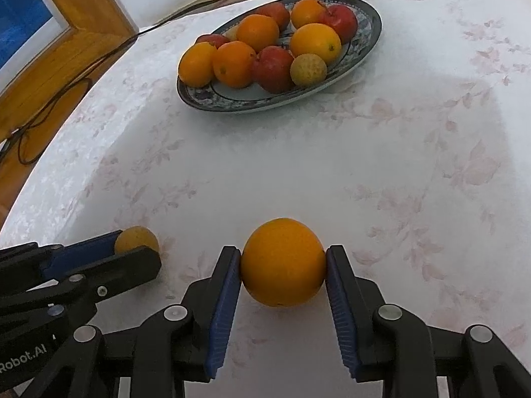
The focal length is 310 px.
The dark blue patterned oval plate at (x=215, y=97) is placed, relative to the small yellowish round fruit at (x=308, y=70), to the left in this shot.
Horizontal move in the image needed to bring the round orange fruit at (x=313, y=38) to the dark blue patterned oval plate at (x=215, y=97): left.
